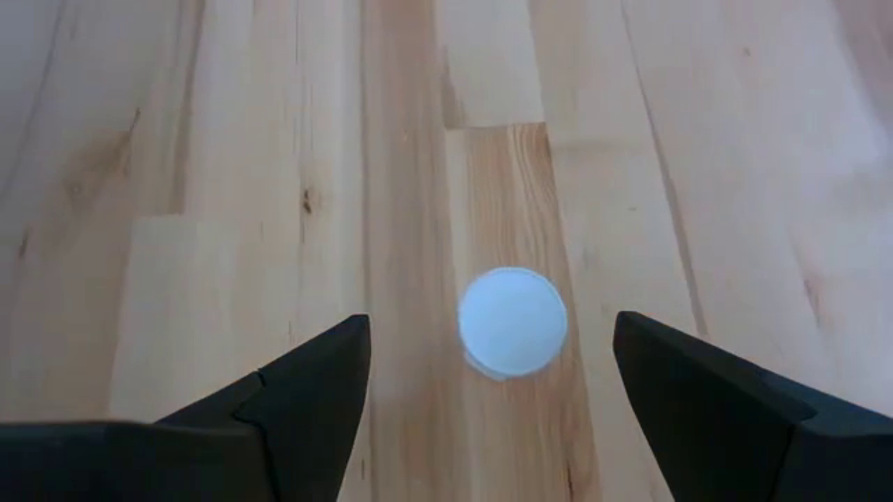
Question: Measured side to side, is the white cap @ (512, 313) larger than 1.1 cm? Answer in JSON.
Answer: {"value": true}

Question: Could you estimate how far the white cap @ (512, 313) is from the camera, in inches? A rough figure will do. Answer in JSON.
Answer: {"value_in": 4}

